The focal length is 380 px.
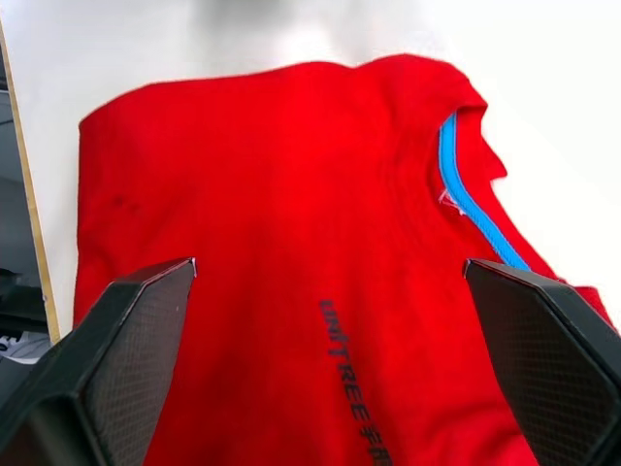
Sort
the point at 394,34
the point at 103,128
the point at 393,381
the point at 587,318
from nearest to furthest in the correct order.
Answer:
the point at 587,318 < the point at 393,381 < the point at 103,128 < the point at 394,34

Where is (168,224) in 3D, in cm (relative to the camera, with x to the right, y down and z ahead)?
(-6.7, -0.3, 17.8)

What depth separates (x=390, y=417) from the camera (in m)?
0.141

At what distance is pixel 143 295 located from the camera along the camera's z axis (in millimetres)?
70

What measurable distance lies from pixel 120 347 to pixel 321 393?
0.315ft

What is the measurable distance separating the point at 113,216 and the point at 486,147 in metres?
0.201

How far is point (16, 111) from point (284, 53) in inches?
6.73

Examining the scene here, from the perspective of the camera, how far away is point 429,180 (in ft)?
0.666

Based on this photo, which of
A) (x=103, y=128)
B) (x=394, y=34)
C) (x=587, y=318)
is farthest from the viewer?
(x=394, y=34)

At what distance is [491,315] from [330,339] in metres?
0.078

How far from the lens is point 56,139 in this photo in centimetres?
21.3

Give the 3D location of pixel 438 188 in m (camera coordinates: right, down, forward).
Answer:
(0.067, -0.022, 0.200)

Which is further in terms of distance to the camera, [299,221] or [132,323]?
[299,221]

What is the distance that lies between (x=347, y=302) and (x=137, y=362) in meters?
0.108

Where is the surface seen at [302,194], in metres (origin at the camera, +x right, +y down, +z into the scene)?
(-0.004, -0.018, 0.188)

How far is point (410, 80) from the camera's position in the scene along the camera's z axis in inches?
8.85

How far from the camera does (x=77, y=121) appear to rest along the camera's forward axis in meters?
0.221

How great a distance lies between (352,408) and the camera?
142 millimetres

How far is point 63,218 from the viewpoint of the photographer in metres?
0.186

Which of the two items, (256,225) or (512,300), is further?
(256,225)

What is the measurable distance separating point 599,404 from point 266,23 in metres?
0.296

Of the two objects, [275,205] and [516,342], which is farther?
[275,205]

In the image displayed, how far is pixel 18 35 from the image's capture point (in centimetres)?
25.2
